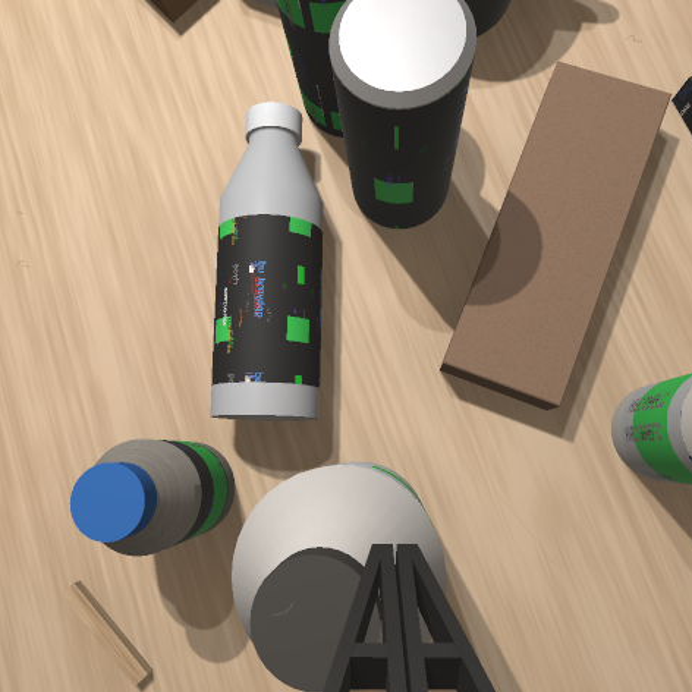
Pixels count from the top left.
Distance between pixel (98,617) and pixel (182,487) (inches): 4.6
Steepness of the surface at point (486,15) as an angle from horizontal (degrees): 87
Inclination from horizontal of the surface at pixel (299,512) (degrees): 61
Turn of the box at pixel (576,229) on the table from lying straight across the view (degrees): 68
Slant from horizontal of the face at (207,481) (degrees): 90
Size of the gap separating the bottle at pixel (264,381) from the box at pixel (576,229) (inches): 2.4
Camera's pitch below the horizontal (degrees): 80
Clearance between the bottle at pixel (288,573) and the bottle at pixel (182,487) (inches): 1.4
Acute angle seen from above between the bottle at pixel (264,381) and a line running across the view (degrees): 89
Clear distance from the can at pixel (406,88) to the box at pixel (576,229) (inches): 1.2
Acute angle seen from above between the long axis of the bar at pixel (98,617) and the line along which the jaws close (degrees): 46
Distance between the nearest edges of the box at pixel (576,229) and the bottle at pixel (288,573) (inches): 2.3
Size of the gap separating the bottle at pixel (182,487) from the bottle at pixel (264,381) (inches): 0.6
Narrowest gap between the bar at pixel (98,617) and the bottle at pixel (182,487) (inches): 2.0
